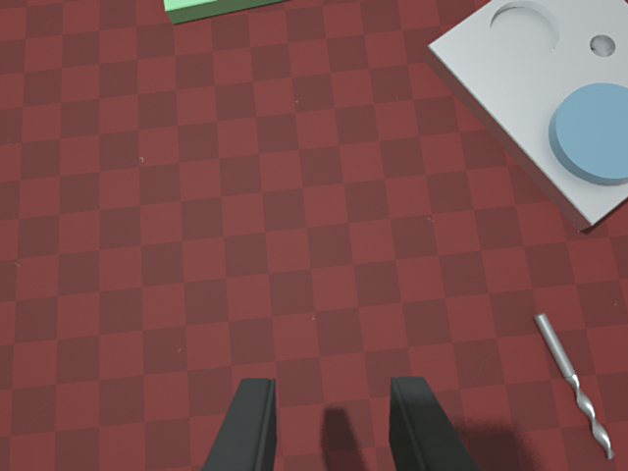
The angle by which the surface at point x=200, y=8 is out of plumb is 2 deg.
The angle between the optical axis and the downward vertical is 12 deg.
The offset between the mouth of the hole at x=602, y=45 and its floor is 1 cm.
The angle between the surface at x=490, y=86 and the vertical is 90 deg.
